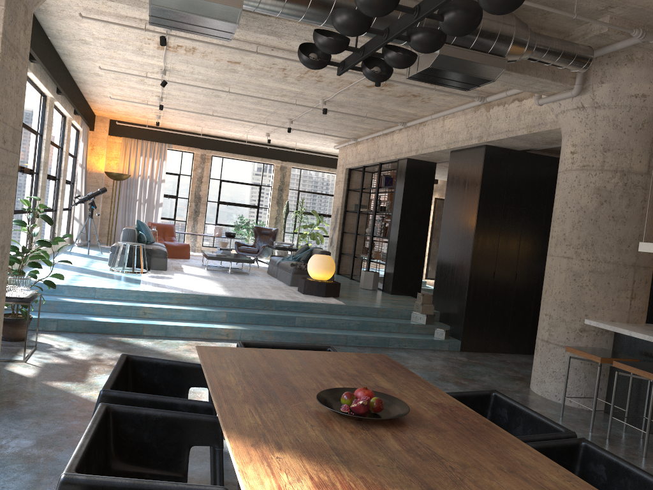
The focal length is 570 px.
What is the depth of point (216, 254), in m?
11.09
